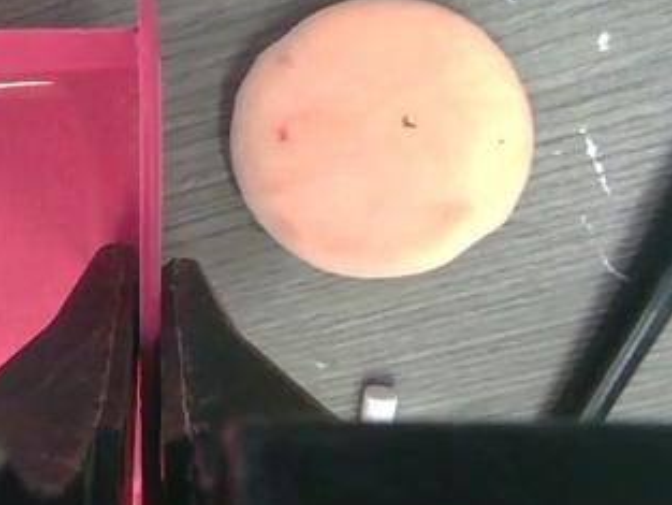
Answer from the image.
depth of the spot at (351, 48)
No need to be exact. Reply in plain English. Somewhere near 18cm.
In terms of depth, which comes first from the camera: the spot at (22, 207) or the spot at (353, 224)? Reply in plain English. Pretty sure it's the spot at (22, 207).
Distance of the spot at (179, 224) from the lens? No need to be exact. Reply in plain English. Looks like 20cm.
What's the depth of the spot at (250, 16) in this frame? No need to be exact. Reply in plain English. That's 19cm.
How far is the spot at (323, 286) from me, looking through this camera? No need to be exact. Reply in plain English. About 21cm from the camera.
How far from the spot at (22, 207) is the spot at (475, 353)? No need to be exact. Reply in plain English. Approximately 11cm.
What's the 3D distance the spot at (250, 16) to the spot at (323, 286)? No need to be exact. Reply in plain English. About 6cm.
